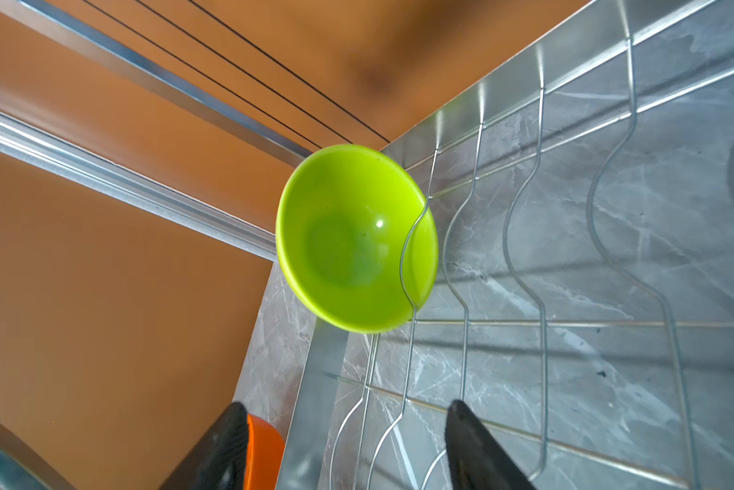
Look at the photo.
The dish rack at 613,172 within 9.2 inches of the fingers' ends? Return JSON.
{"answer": true}
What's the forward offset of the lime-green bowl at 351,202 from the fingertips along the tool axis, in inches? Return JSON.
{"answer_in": 6.1}
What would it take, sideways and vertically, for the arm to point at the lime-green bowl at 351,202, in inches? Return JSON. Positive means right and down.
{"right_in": 0.1, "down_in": -0.2}
